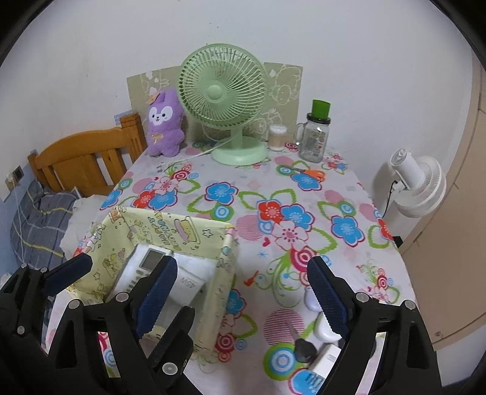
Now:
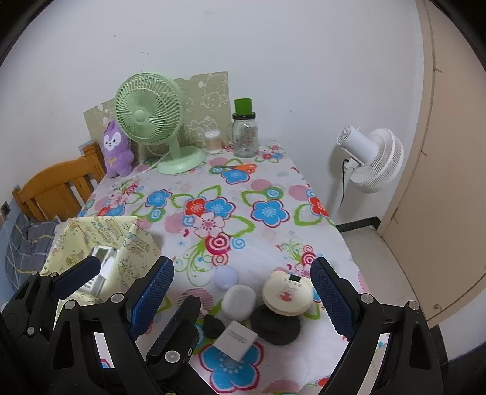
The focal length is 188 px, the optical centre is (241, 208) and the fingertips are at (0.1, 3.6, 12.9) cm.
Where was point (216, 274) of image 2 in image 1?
[306, 294]
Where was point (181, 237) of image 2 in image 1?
[260, 246]
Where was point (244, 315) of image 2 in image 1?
[337, 339]
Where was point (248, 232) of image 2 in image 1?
[332, 250]
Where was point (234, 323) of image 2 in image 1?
[334, 347]
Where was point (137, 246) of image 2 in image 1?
[228, 262]
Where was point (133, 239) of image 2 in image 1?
[228, 255]
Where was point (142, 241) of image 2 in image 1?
[232, 255]
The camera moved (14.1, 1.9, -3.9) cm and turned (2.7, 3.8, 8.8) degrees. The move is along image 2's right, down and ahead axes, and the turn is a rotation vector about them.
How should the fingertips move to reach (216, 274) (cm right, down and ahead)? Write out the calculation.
Same point in image 1: (306, 294)
Lens distortion: too large to triangulate
Depth ≈ 28.0 cm
Right of the camera ≈ -3.8 cm
Down from the camera ≈ 10.4 cm
From the fingertips = (right, down, depth) − fingertips = (-3.8, 10.4, 28.0) − (0.1, 3.6, 12.9) = (-3.9, 6.8, 15.1) cm
Between the fingers? no
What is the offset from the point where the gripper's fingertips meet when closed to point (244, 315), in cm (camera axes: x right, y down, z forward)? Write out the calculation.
Same point in image 1: (337, 339)
Lens distortion: too large to triangulate
Depth ≈ 22.3 cm
Right of the camera ≈ 0.4 cm
Down from the camera ≈ 14.5 cm
From the fingertips = (right, down, depth) − fingertips = (0.4, 14.5, 22.3) − (0.1, 3.6, 12.9) = (0.3, 10.9, 9.4) cm
Between the fingers? no
